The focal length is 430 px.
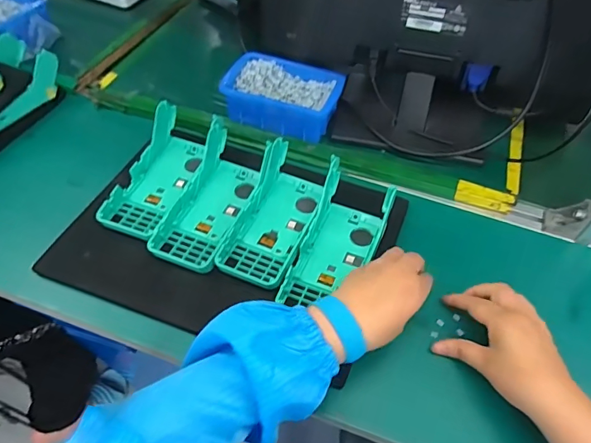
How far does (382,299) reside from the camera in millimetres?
373

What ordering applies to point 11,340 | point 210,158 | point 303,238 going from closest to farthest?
point 303,238 < point 210,158 < point 11,340

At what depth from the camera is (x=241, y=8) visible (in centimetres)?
69.0

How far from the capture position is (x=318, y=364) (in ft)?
1.072

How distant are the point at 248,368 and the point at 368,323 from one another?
111 millimetres

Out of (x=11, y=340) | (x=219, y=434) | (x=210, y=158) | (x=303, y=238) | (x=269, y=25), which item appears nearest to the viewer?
(x=219, y=434)

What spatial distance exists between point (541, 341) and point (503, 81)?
33.6 centimetres

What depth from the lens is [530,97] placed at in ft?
1.685

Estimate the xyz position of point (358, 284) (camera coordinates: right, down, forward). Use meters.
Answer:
(0.058, 0.057, 0.383)

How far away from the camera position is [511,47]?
511 millimetres

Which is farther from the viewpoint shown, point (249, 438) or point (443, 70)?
point (443, 70)

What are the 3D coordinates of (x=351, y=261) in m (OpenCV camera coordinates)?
(0.063, 0.045, 0.472)

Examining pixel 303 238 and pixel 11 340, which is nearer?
pixel 303 238

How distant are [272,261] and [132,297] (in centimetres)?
15.9

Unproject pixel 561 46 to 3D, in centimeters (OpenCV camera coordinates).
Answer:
(30.7, -20.1, 48.6)

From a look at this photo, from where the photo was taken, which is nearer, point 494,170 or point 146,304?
point 146,304

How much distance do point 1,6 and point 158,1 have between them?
9.54 inches

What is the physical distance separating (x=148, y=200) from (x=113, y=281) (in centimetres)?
10.5

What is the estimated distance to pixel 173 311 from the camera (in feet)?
1.597

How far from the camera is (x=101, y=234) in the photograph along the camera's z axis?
19.94 inches

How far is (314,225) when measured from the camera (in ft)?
1.594

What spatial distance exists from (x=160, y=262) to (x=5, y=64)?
0.351 metres

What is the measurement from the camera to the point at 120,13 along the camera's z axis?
819 mm
